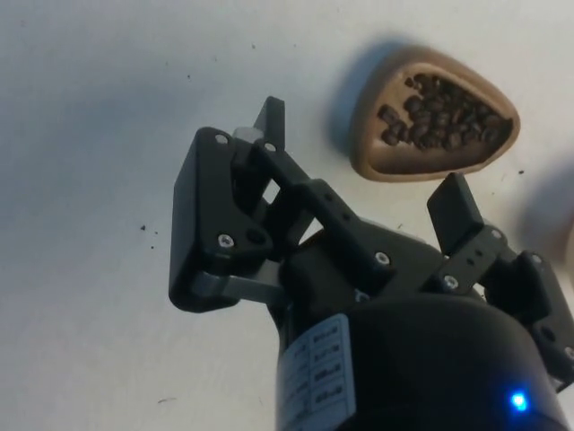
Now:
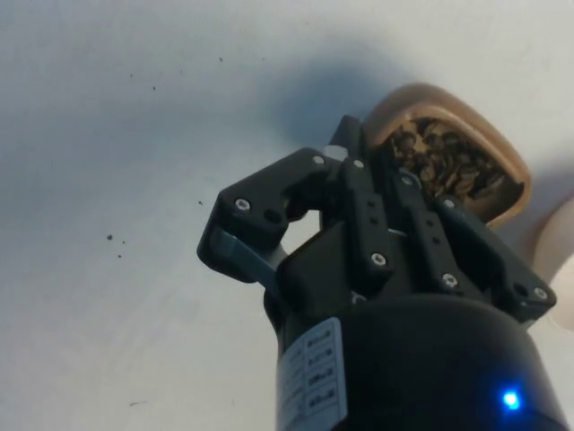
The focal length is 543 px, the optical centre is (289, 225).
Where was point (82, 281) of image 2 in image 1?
[116, 272]
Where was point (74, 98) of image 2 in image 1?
[113, 87]
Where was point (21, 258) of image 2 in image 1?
[58, 247]
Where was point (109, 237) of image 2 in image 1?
[142, 228]
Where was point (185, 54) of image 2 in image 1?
[219, 42]
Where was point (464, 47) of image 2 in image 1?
[494, 33]
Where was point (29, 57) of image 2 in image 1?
[70, 46]
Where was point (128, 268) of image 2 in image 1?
[160, 259]
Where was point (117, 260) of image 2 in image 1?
[148, 252]
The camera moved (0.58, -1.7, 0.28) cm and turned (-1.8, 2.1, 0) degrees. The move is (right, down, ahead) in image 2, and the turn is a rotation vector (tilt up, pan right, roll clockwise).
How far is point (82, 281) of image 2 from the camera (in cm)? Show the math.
In image 1: (116, 272)
Lens distortion: small
With the camera's turn undone = (116, 272) rotated by (1.8, -2.1, 0) degrees = (94, 255)
Parallax in y = 255 - 281 = -26 px
Pixels from centre = 255 - 225 = 30 px
Depth = (focal length · move down - pixels from centre · move ahead) / parallax = (543 · (-1.7) - 30 · 0.28) / (-26) = (-923.1 - 8.4) / (-26) = -931.5 / (-26) = 35.8 cm
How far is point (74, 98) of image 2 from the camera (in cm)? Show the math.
In image 1: (113, 87)
Lens distortion: small
With the camera's turn undone = (113, 87) rotated by (1.8, -2.1, 0) degrees = (89, 67)
Parallax in y = 67 - 98 = -31 px
Pixels from centre = 67 - 225 = -158 px
Depth = (focal length · move down - pixels from centre · move ahead) / parallax = (543 · (-1.7) - (-158) · 0.28) / (-31) = (-923.1 - (-44.24)) / (-31) = -878.86 / (-31) = 28.4 cm
